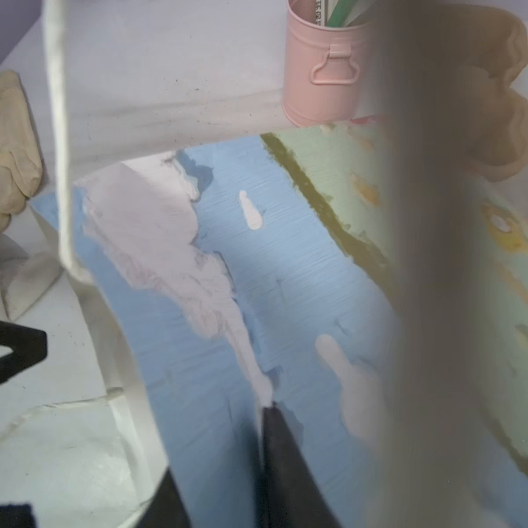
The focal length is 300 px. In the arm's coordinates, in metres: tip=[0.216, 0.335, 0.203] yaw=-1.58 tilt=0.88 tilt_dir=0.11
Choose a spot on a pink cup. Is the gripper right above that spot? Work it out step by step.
Pink cup: pixel (325, 52)
Going straight down, the gripper lands at: (259, 402)
Error right in the picture ≈ 0.075 m
Error up in the picture ≈ 0.275 m
Picture right, in the arm's axes = (cos(yaw), sin(yaw)) = (cos(-1.58), sin(-1.58)) = (-0.009, -1.000)
Picture up, in the arm's axes = (-sin(yaw), cos(yaw)) = (1.000, -0.009)
Move = error right * picture right + error up * picture up = 0.075 * (-0.009, -1.000) + 0.275 * (1.000, -0.009) = (0.274, -0.077) m
Goal = tip + move = (0.216, 0.335) + (0.274, -0.077) = (0.490, 0.258) m
Distance to move = sqrt(0.274^2 + (-0.077)^2) = 0.285 m
Lined up (within 0.02 m)? 0.285 >= 0.02, so no
